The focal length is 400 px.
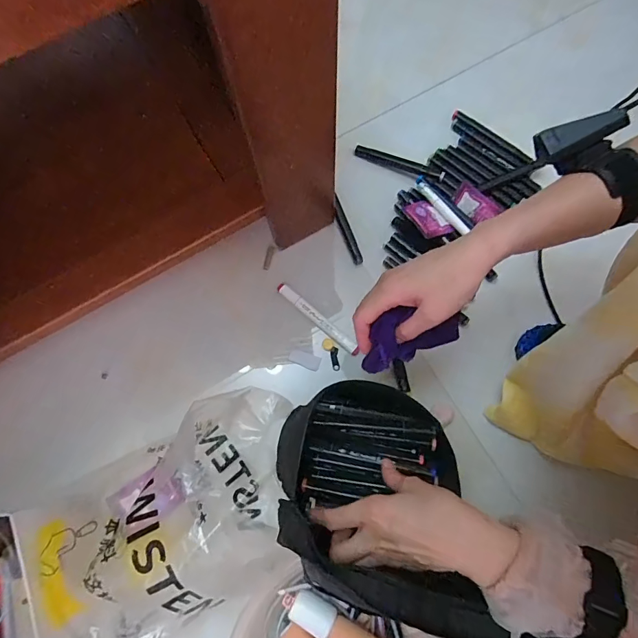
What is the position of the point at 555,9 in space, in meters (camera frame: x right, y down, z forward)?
(0.431, -0.562, 0.729)

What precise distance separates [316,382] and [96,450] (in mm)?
324

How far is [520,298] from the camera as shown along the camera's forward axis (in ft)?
2.009

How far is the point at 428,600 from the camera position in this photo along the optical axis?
0.320m

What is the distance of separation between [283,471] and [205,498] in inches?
4.08

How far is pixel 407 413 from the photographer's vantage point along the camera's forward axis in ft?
1.536

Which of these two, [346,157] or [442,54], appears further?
[442,54]

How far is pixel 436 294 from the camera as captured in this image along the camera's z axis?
1.181 ft

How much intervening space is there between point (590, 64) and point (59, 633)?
1.197 metres

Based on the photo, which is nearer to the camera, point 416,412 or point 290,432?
point 416,412

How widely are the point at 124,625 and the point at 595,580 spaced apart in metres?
0.446

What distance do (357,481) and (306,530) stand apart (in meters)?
0.124

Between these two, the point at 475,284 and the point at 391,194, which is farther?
the point at 391,194

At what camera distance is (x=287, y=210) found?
0.586 meters

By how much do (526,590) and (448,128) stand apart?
0.666 m

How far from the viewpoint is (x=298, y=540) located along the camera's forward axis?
328 mm

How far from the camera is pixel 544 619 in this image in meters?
0.285

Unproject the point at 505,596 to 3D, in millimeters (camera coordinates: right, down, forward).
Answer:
(139, 207, 299)

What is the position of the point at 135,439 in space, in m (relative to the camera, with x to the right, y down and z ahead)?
(-0.266, 0.175, 0.582)

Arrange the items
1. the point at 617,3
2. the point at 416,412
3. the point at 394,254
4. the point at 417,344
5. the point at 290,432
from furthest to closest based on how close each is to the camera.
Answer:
the point at 617,3, the point at 394,254, the point at 290,432, the point at 416,412, the point at 417,344

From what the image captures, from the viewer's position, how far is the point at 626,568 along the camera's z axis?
1.000ft

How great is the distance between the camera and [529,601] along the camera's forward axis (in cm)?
29.0

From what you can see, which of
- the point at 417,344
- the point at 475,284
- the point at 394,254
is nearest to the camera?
the point at 475,284
